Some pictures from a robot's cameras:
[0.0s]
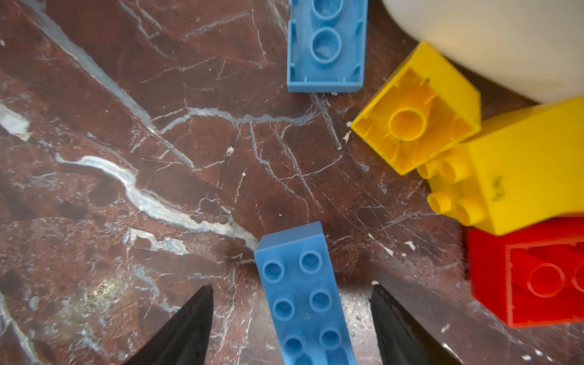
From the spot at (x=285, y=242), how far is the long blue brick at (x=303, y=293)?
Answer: approximately 22 mm
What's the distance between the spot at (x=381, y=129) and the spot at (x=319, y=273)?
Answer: approximately 62 mm
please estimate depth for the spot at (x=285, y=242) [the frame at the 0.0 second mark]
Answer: approximately 87 mm
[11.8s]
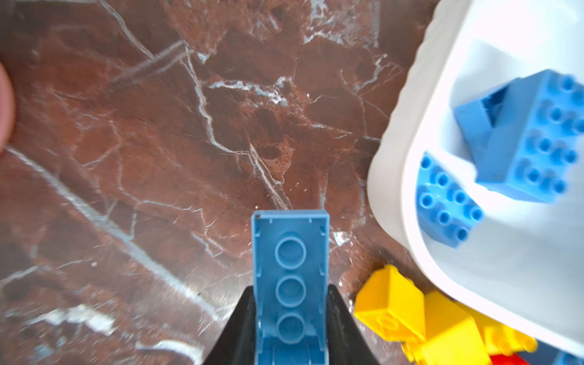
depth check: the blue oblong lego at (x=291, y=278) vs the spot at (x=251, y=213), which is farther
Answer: the spot at (x=251, y=213)
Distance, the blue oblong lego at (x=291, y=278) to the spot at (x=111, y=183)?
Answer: approximately 141 mm
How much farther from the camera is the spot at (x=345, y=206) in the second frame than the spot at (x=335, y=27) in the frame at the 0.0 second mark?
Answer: 63 mm
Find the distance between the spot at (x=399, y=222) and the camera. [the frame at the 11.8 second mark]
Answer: approximately 95 mm
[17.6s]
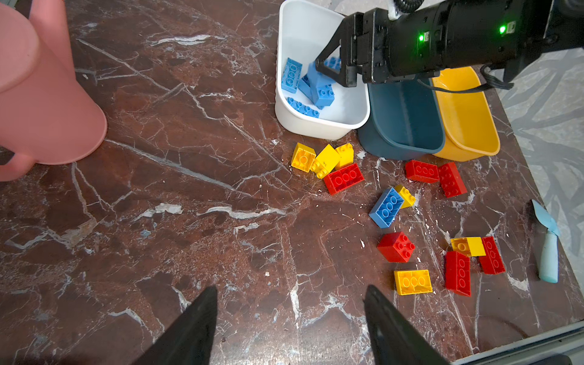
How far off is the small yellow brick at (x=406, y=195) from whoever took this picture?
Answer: approximately 366 mm
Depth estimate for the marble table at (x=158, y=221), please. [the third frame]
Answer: approximately 262 mm
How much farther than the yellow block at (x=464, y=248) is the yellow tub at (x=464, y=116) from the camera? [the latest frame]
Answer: approximately 129 mm
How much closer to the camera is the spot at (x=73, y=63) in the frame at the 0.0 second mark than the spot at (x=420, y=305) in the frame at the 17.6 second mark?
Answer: 236 mm
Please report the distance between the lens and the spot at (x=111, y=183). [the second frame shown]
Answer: approximately 141 mm
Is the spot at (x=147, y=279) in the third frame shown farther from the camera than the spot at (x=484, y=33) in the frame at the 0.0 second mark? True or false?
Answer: true
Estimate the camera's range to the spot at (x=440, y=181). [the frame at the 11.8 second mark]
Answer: approximately 134 mm
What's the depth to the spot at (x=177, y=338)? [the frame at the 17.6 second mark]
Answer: approximately 65 mm
